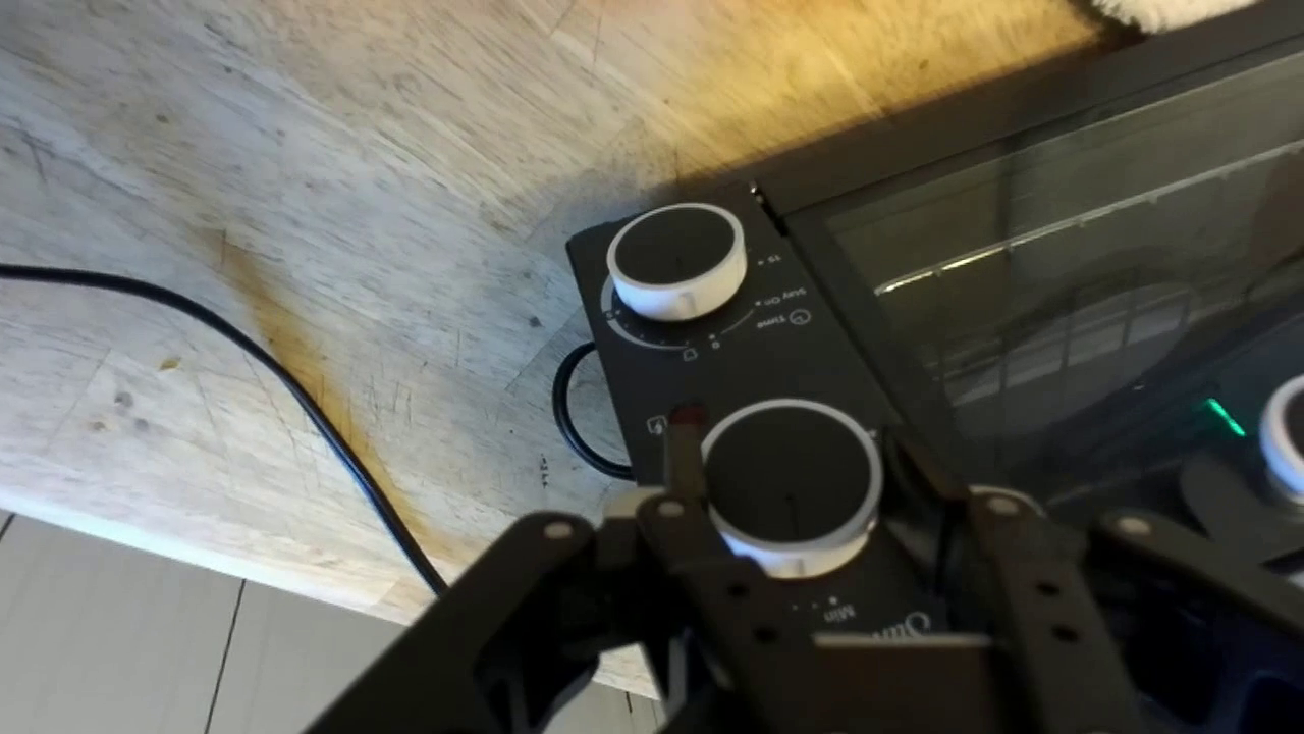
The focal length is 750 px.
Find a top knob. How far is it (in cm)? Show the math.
Pixel: (676, 253)
Endpoints: (613, 283), (744, 241)
Apparent span = sqrt((744 - 613)^2 + (283 - 241)^2) = 138 px
Real span: about 4.0 cm
Depth = focal length * real span / apparent span = 750 * 4.0 / 138 = 21.7 cm
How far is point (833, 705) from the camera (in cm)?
7.3
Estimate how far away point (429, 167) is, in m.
0.268
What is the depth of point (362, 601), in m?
0.404
